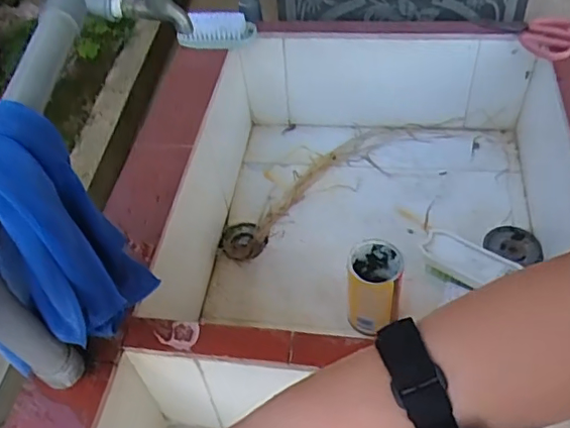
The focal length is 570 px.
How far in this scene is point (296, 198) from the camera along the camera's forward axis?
87.2 centimetres

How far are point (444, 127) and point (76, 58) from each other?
148.6 centimetres

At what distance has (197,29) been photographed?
823 millimetres

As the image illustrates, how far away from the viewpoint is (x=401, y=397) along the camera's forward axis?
0.970 feet

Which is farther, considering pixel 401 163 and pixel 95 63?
pixel 95 63

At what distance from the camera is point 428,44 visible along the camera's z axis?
2.750ft

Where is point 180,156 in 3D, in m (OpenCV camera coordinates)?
(-0.128, -0.070, 0.694)

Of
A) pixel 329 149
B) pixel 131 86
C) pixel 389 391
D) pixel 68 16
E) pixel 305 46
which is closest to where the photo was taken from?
pixel 389 391

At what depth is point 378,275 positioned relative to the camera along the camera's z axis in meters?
0.718

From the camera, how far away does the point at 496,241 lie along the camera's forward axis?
77.4 cm

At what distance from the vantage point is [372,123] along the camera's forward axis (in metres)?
0.959

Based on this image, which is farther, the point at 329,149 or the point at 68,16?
the point at 329,149

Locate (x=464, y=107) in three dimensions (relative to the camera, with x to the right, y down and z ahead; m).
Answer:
(0.288, -0.171, 0.913)

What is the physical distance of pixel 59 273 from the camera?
0.435 metres

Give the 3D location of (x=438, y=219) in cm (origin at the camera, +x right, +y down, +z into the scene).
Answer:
(22.8, 0.8, 84.5)

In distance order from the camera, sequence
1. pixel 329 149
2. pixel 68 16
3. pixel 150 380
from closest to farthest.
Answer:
pixel 68 16
pixel 150 380
pixel 329 149

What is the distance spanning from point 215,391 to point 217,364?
5.4cm

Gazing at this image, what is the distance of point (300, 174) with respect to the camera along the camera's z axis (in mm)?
913

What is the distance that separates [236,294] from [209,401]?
0.185 m

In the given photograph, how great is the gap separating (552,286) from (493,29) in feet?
2.077

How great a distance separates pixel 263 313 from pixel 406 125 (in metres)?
0.419

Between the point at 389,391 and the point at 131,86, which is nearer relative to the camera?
the point at 389,391

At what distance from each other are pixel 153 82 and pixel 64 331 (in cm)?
173.0
